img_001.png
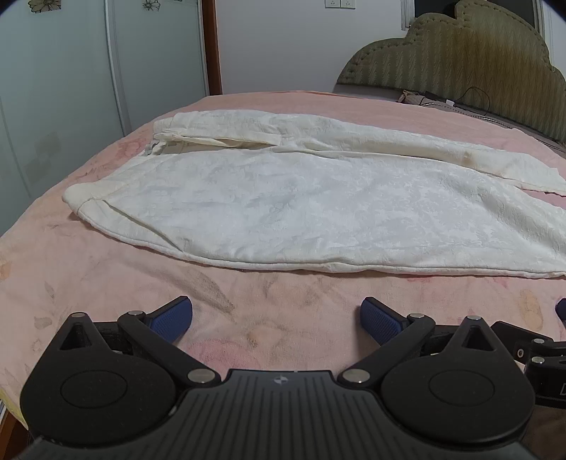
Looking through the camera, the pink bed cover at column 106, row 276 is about 18 centimeters away.
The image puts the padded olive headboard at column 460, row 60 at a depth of 101 centimeters.
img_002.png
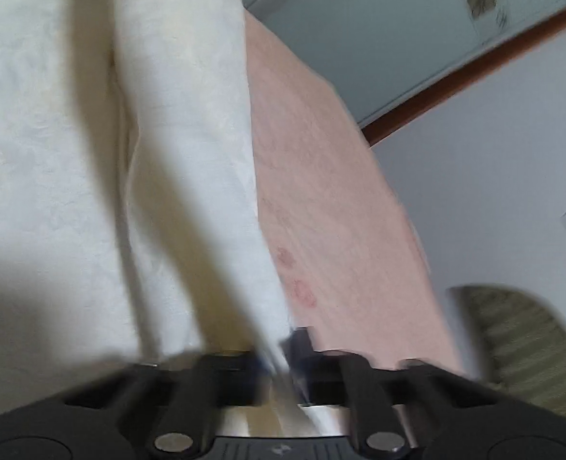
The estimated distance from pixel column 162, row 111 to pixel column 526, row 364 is 136 centimeters.
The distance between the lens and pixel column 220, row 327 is 12 centimeters.
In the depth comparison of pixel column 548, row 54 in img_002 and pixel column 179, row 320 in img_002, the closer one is pixel column 179, row 320 in img_002.
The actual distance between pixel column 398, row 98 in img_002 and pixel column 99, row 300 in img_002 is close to 156 centimeters.
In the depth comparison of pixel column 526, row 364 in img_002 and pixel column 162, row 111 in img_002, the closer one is pixel column 162, row 111 in img_002.
